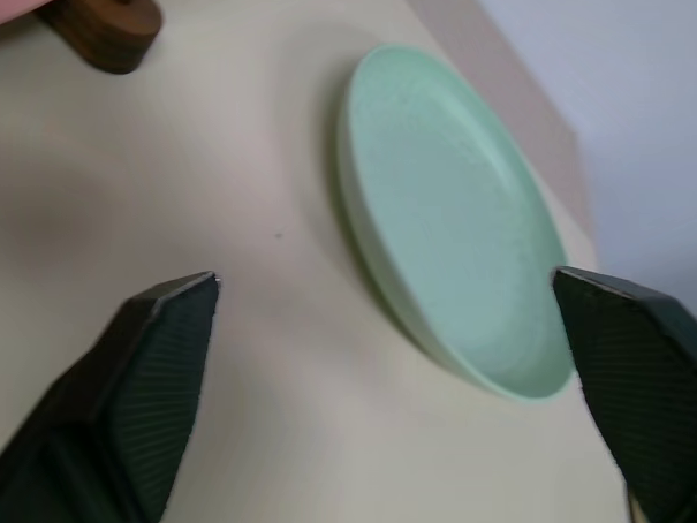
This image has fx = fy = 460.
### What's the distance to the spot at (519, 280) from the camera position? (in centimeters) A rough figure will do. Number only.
27

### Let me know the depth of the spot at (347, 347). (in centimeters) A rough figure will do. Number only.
17

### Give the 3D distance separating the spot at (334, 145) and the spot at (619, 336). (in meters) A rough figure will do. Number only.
0.15

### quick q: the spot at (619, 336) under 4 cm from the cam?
No.

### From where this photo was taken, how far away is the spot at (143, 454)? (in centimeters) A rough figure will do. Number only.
6

